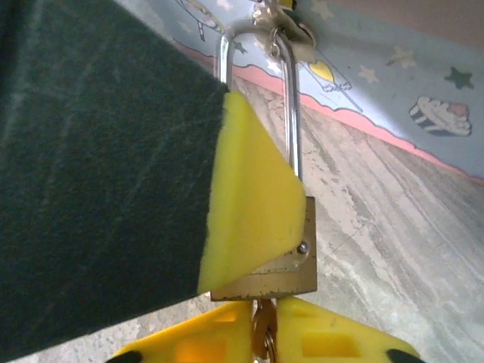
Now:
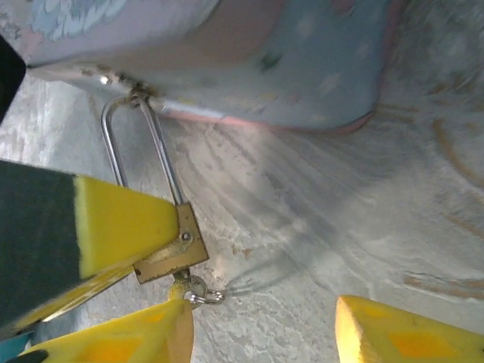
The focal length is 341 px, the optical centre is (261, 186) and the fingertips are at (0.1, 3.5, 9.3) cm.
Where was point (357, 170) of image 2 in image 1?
[476, 239]
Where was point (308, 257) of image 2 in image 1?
[386, 311]
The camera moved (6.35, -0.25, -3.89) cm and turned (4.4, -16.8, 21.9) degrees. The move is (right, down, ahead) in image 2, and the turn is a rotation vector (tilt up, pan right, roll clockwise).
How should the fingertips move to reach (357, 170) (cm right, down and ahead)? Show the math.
Match in image 1: (476, 239)
Lens distortion: small
Without the rotation = (476, 239) rotated by (-4.4, 16.8, -21.9) degrees = (666, 152)
Parallax in x = 666 − 357 = 309 px
Pixels from centre = 666 − 261 = 405 px
Depth = (focal length × move right − pixels from centre × move ahead) / parallax = (341 × 6.35 − 405 × (-3.89)) / 309 = (2165.35 − (-1575.45)) / 309 = 3740.8 / 309 = 12.1 cm
Right of the camera = (x − centre x) × depth / focal length = (357 − 261) × 12.1 / 341 = 3.4 cm
Down from the camera = (y − centre y) × depth / focal length = (170 − 186) × 12.1 / 341 = -0.6 cm
Offset = (right, down, depth) − fingertips = (3.4, -0.6, 12.1) − (0.1, 3.5, 9.3) = (3.3, -4.1, 2.8) cm
Between the fingers? no
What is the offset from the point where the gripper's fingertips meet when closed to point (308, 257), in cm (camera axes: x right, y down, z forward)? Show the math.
Match in image 1: (386, 311)
Lens distortion: small
Without the rotation = (386, 311) rotated by (-4.4, 16.8, -21.9) degrees = (577, 278)
Parallax in x = 577 − 308 = 269 px
Pixels from centre = 577 − 261 = 316 px
Depth = (focal length × move right − pixels from centre × move ahead) / parallax = (341 × 6.35 − 316 × (-3.89)) / 269 = (2165.35 − (-1229.24)) / 269 = 3394.59 / 269 = 12.6 cm
Right of the camera = (x − centre x) × depth / focal length = (308 − 261) × 12.6 / 341 = 1.7 cm
Down from the camera = (y − centre y) × depth / focal length = (257 − 186) × 12.6 / 341 = 2.6 cm
Offset = (right, down, depth) − fingertips = (1.7, 2.6, 12.6) − (0.1, 3.5, 9.3) = (1.6, -0.9, 3.3) cm
Between the fingers? no
